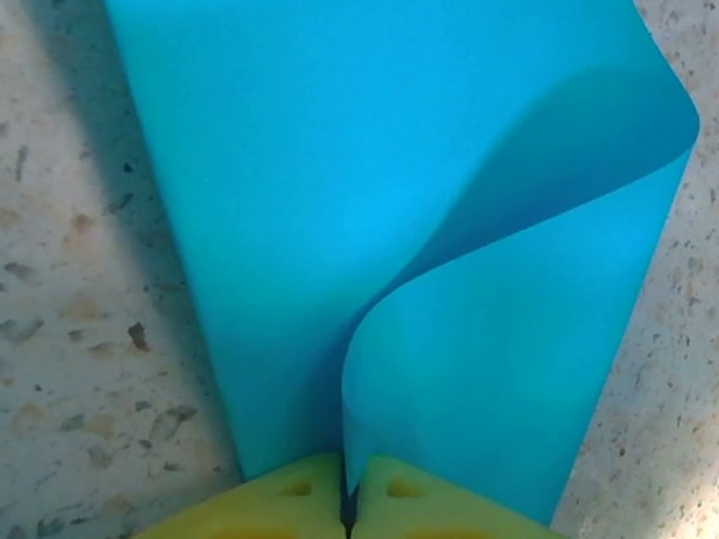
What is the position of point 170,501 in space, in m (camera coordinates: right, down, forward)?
(-0.024, 0.030, 0.081)

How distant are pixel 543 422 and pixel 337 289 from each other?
54 mm

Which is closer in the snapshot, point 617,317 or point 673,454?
point 617,317

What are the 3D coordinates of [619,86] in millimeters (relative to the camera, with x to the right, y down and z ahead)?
(49, -34, 121)

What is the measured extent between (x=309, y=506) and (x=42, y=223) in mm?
43

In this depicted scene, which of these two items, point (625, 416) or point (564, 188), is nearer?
point (564, 188)

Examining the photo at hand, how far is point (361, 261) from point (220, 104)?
0.029 meters

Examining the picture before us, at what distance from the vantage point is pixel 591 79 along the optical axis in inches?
4.55

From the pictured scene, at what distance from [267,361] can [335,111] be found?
0.034 metres

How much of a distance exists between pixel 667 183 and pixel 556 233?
3.6 cm

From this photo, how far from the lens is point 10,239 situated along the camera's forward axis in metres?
0.066

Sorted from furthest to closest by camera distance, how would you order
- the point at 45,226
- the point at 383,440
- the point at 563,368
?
the point at 563,368, the point at 383,440, the point at 45,226

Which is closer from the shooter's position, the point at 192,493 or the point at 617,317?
the point at 192,493

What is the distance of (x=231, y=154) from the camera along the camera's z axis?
0.077 m

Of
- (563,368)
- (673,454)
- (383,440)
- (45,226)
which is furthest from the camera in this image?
(673,454)

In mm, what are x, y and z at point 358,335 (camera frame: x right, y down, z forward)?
(0, 9, 91)

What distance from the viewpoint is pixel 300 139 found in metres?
0.082

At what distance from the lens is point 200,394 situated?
0.081 meters

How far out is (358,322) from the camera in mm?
91

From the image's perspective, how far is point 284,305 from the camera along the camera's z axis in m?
0.084

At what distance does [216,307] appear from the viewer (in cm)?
7.9

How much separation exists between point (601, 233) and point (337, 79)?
0.065 meters

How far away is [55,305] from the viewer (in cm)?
7.0
